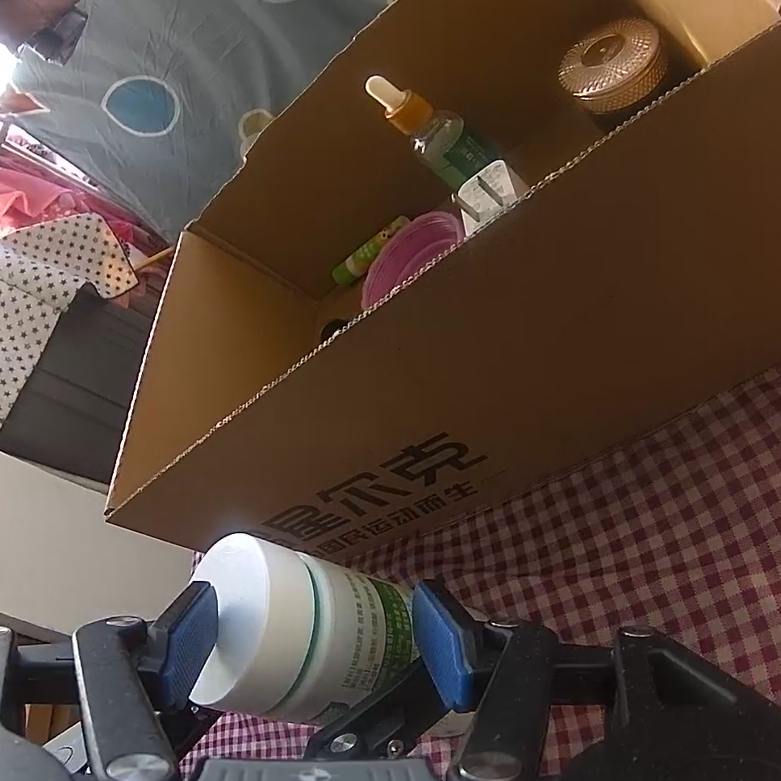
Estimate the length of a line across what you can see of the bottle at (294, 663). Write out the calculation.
Real size: about 3.9 cm
Endpoints: (284, 722), (314, 556)
Apparent size = sqrt((314 - 284)^2 + (722 - 556)^2) = 169 px
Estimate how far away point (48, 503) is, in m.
1.005
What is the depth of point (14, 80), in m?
1.275
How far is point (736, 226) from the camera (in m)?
0.112
